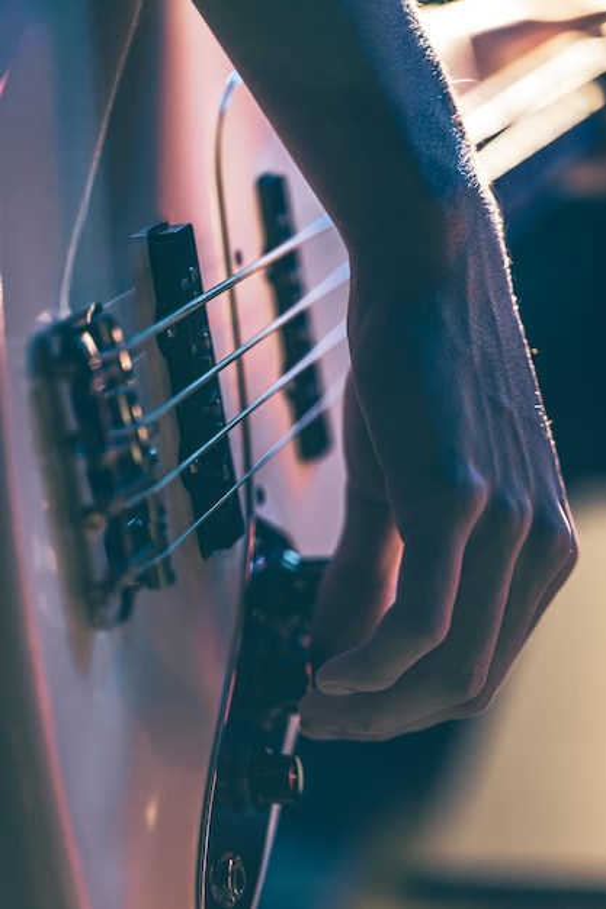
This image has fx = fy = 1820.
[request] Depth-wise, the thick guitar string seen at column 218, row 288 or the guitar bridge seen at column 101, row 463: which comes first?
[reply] the guitar bridge
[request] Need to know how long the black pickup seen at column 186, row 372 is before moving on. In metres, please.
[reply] 0.085m
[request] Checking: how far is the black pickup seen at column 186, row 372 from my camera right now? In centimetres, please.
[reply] 46.9cm
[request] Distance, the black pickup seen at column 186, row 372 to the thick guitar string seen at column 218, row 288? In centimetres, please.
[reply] 3.0cm
